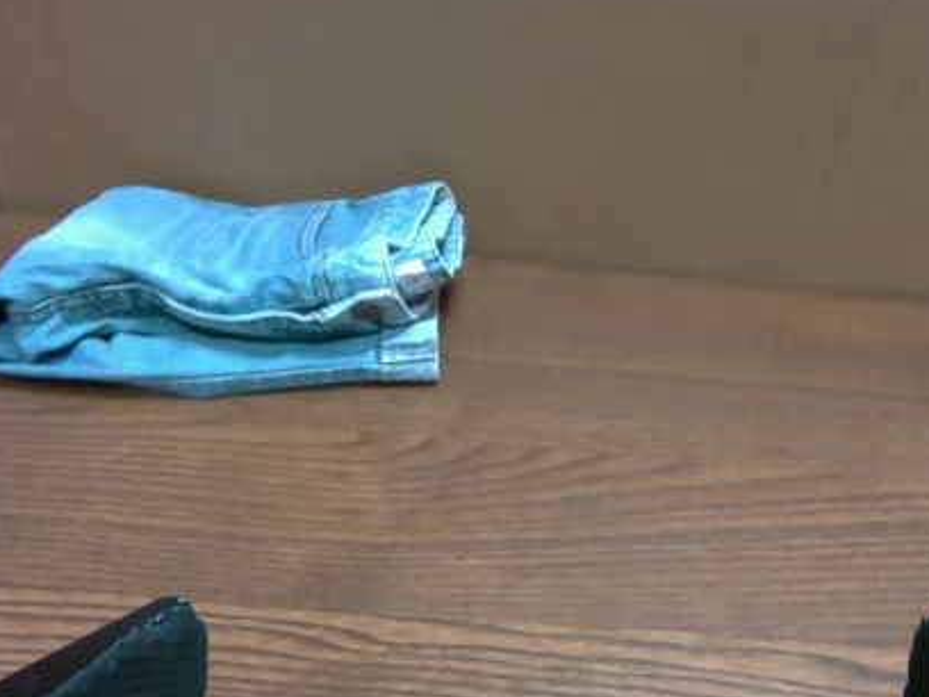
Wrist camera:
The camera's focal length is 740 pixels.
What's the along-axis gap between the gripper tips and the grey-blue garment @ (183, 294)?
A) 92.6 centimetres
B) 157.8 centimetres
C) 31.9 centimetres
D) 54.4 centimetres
C
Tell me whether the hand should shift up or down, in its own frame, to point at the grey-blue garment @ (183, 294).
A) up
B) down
B
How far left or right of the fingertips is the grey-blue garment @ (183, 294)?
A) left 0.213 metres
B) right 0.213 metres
A
